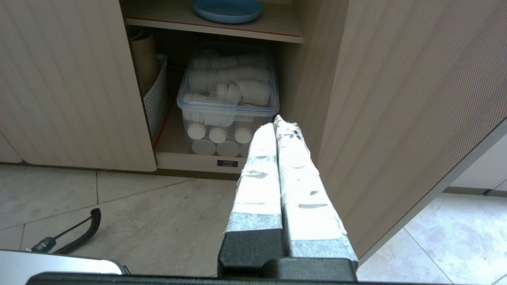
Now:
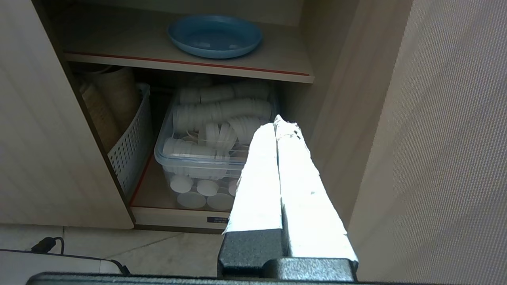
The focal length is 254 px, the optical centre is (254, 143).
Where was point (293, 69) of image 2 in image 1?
[287, 32]
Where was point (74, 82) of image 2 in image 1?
[128, 32]
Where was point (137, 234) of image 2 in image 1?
[158, 178]
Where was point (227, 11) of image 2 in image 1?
out of view
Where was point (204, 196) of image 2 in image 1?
[214, 143]
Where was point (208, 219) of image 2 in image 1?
[218, 162]
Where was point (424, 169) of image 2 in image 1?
[361, 62]
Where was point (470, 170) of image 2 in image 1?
[378, 50]
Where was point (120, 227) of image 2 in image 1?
[145, 169]
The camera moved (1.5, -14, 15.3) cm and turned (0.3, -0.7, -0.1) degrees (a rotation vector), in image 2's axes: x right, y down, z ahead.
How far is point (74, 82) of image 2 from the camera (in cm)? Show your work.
Same point in image 1: (128, 32)
Lens distortion: small
With the camera's turn undone = (128, 32) rotated by (-0.3, 0.7, 0.1) degrees = (132, 34)
Shift in x = 132 - 74 = 58 px
Pixels from centre = 132 - 254 = -122 px
Depth = (focal length * move right - pixels from centre * move ahead) / shift = (254 * 1.5 - (-122) * 15.3) / 58 = (381 - (-1866.6)) / 58 = 2247.6 / 58 = 38.8 cm
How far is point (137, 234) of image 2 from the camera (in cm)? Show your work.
Same point in image 1: (158, 178)
Lens distortion: small
With the camera's turn undone = (158, 178) rotated by (-0.3, 0.7, 0.1) degrees = (161, 179)
Shift in y = 179 - 234 = -55 px
Pixels from centre = 179 - 143 = 36 px
Depth = (focal length * move down - pixels from centre * move ahead) / shift = (254 * (-14) - 36 * 15.3) / (-55) = (-3556 - 550.8) / (-55) = -4106.8 / (-55) = 74.7 cm
